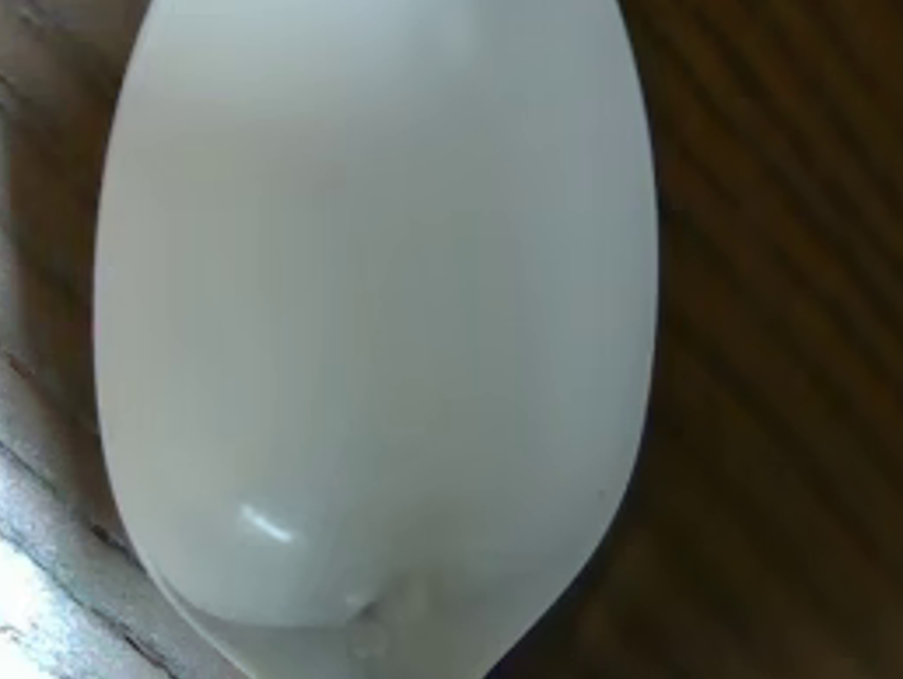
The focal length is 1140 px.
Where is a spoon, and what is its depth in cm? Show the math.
Location: (376, 218)
Opposite edges: (96, 392), (645, 392)
Span in pixels = 645 - 96 = 549 px
Physical span ≈ 3.8 cm
Distance = focal length × physical span / span in pixels = 1140 × 3.8 / 549 = 7.9 cm
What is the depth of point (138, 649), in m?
0.09
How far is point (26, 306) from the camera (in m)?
0.08
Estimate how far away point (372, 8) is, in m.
0.07
